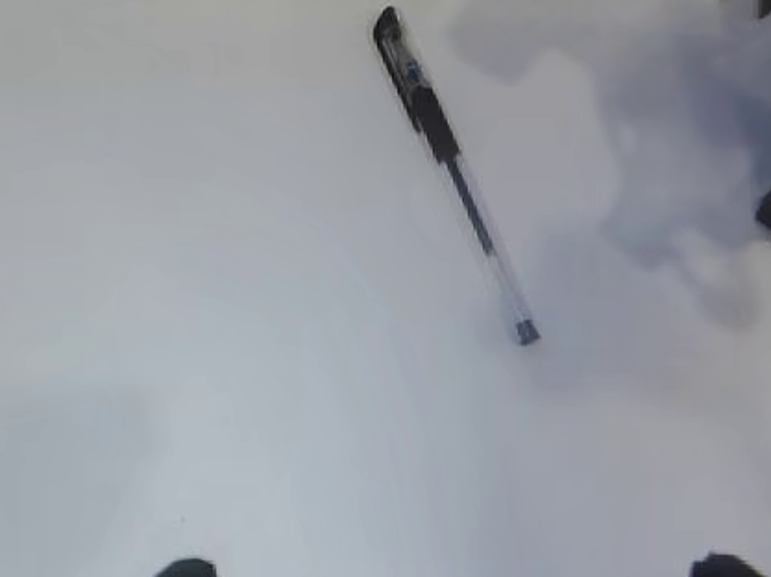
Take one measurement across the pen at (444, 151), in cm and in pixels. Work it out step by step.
Real size: about 14.9 cm
Edge pixels: (380, 17), (535, 341)
Size in the image = sqrt((535 - 380)^2 + (341 - 17)^2) = 359 px
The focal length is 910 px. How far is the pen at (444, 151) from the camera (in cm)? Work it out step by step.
Depth = focal length * real size / size in the image = 910 * 14.9 / 359 = 37.8 cm
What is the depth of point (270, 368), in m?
0.357
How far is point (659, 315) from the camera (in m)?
0.369
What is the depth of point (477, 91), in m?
0.380
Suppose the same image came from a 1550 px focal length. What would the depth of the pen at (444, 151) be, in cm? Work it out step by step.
Depth = focal length * real size / size in the image = 1550 * 14.9 / 359 = 64.3 cm
